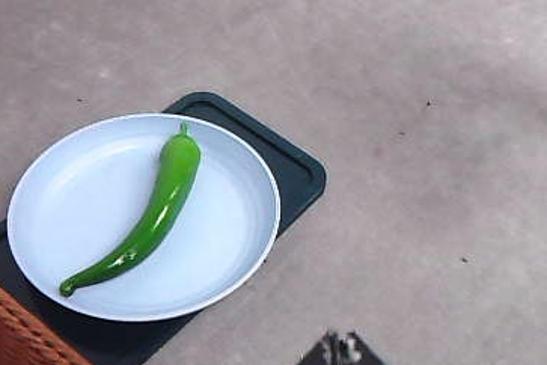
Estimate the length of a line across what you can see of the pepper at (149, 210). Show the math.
Actual size ≈ 14.4 cm
Opposite edges: (95, 284), (198, 145)
Size in pixels = √((198 - 95)² + (284 - 145)²) = 173 px
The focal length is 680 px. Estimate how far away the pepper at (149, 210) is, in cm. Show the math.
Depth = focal length × actual size / size in pixels = 680 × 14.4 / 173 = 56.6 cm
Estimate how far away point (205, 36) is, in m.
0.69
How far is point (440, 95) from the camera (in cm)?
68.5
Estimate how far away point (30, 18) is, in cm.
67.6
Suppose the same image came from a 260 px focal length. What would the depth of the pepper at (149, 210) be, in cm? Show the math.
Depth = focal length × actual size / size in pixels = 260 × 14.4 / 173 = 21.6 cm
